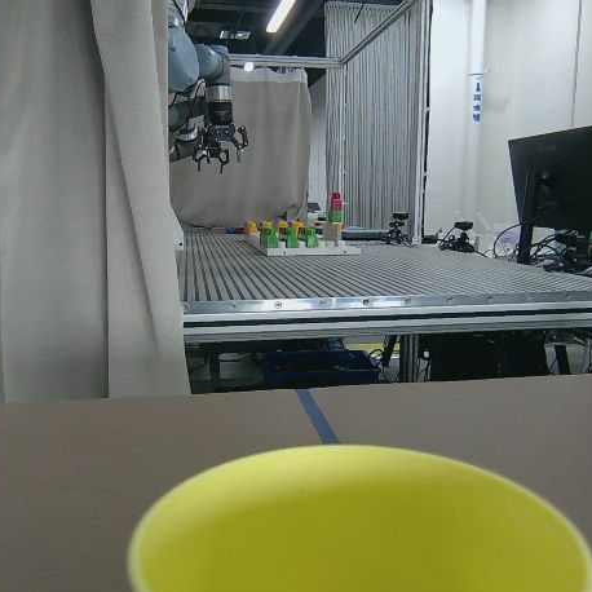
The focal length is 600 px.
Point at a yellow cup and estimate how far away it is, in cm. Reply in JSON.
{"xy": [318, 533], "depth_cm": 14.9}
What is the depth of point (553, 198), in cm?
199.0
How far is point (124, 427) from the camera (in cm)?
38.9
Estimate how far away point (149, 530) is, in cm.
12.3
